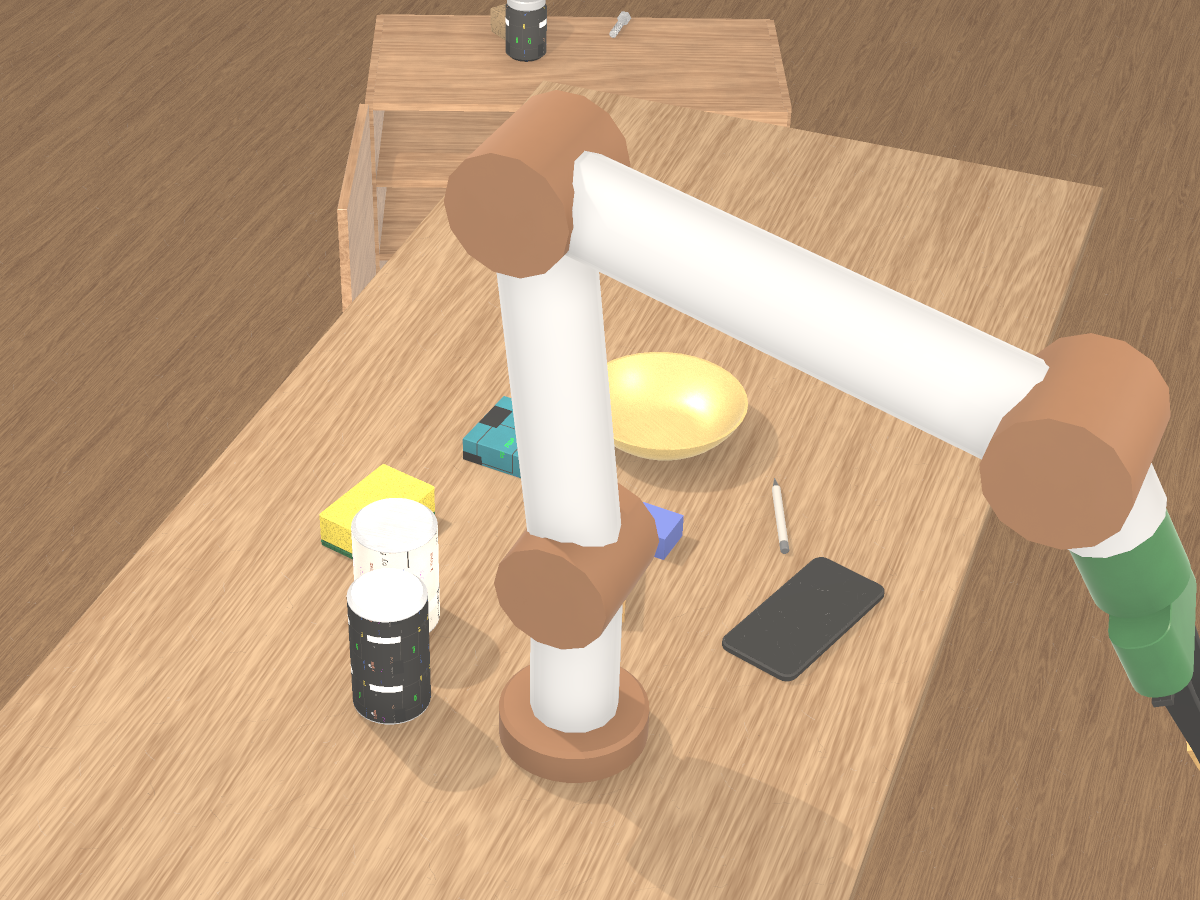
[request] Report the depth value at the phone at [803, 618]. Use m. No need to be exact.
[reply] 1.9
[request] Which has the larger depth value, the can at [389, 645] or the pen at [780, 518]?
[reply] pen
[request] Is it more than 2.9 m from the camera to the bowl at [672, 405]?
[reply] no
